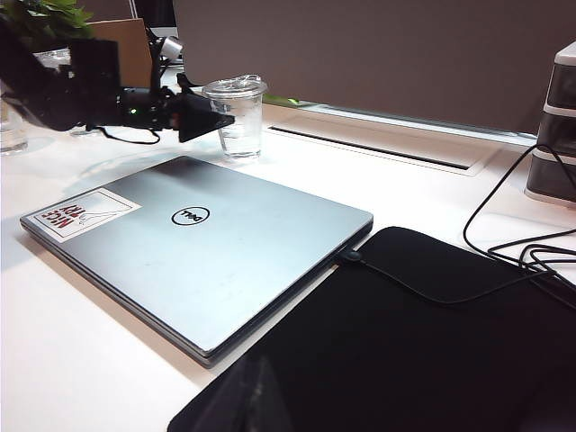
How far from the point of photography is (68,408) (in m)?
0.261

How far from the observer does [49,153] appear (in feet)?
2.314

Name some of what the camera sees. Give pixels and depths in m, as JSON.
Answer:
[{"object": "cup", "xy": [239, 121], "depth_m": 0.592}, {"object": "closed silver laptop", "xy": [199, 243], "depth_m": 0.390}]

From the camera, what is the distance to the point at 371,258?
37.3cm

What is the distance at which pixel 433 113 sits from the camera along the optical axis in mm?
682

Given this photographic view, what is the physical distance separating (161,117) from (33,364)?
368 millimetres

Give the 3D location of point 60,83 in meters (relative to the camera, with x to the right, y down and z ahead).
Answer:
(-0.287, -0.162, 0.508)

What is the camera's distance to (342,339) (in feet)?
0.951

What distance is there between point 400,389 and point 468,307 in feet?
0.325

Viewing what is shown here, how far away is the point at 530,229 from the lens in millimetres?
417

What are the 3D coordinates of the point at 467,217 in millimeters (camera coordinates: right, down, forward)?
(189, 3, 445)

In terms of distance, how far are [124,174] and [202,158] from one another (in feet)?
0.383

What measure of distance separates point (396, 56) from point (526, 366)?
1.798 feet

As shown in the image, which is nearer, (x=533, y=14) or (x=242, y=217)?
(x=242, y=217)

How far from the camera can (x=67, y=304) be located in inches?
13.83

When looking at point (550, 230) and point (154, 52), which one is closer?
point (550, 230)

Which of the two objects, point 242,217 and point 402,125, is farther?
point 402,125

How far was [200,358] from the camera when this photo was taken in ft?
0.926
